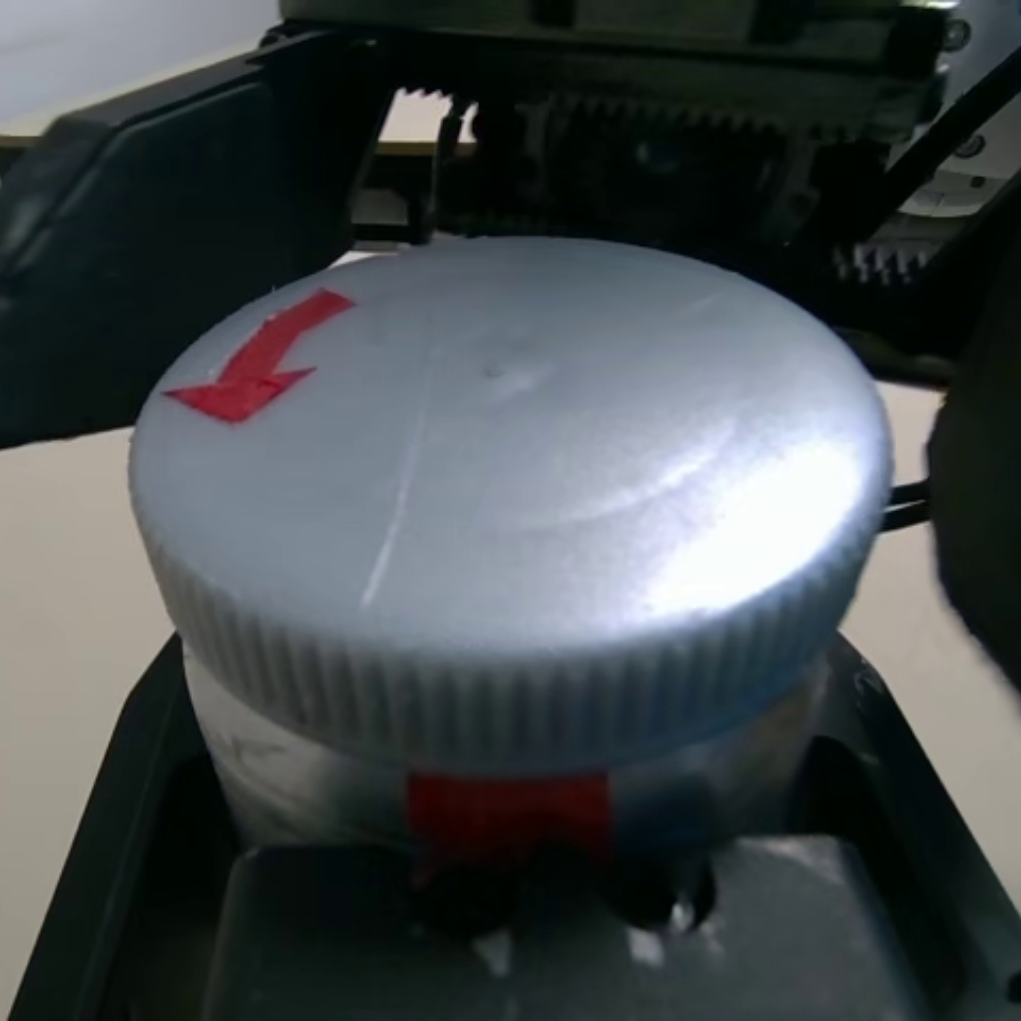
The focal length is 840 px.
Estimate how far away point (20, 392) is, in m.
0.083
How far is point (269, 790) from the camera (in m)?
0.072
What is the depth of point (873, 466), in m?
0.063
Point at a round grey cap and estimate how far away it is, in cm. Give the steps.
Position in the image: (515, 505)
Opposite edges: (135, 506), (881, 506)
Apparent size = 881 − 135 = 746 px
Actual size ≈ 5.7 cm
Distance from the camera = focal length × actual size / apparent size = 840 × 5.7 / 746 = 6.4 cm
